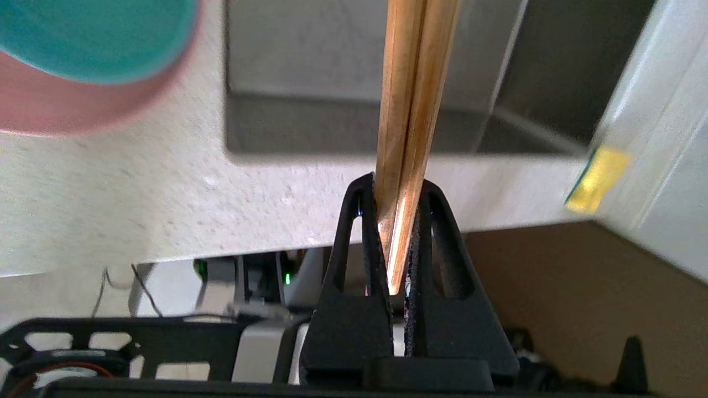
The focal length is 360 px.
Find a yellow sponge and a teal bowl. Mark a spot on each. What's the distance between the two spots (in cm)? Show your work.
Yellow sponge: pixel (597, 179), depth ≈ 54.0 cm
Teal bowl: pixel (94, 33), depth ≈ 22.7 cm
Difference across the image ≈ 53.4 cm
Depth difference = 54.0 - 22.7 = 31.3 cm
Straight-line distance = √(difference across the image² + depth difference²) = √(53.4² + 31.3²) = 61.9 cm
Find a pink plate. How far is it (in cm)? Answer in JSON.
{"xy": [49, 108], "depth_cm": 24.1}
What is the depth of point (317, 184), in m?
0.37
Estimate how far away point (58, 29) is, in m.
0.22
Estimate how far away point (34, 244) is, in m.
0.29
